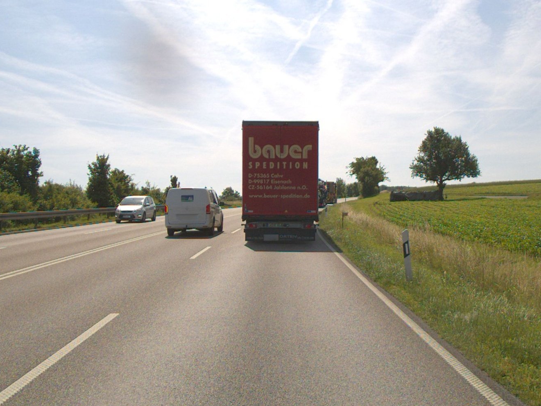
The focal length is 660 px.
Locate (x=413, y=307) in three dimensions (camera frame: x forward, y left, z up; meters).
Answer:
(9.42, -2.03, -1.42)

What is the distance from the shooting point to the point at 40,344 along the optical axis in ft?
22.9

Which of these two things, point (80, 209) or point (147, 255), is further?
point (80, 209)

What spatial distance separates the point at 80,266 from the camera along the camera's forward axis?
1500 cm

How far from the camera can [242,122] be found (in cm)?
2146

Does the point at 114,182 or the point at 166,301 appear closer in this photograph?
the point at 166,301

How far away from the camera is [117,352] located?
263 inches

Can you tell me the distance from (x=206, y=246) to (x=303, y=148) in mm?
4378

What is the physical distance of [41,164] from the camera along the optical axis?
41482mm

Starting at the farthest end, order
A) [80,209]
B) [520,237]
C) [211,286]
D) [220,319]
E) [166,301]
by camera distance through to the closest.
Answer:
1. [80,209]
2. [520,237]
3. [211,286]
4. [166,301]
5. [220,319]

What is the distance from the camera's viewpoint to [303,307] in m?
9.24

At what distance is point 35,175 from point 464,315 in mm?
37611

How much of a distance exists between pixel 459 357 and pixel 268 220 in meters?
17.9

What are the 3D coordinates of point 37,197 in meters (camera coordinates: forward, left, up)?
(40.70, 14.26, 0.31)

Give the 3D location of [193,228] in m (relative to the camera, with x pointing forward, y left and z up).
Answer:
(24.79, 2.87, -0.91)

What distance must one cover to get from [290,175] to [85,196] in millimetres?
31388

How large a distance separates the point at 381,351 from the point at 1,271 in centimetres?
1009

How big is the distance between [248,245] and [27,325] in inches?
523

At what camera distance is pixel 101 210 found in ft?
144

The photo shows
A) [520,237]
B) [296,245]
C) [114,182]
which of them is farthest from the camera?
[114,182]

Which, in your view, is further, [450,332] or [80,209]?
[80,209]

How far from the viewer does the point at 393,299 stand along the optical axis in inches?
399

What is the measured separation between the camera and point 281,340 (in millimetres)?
7159
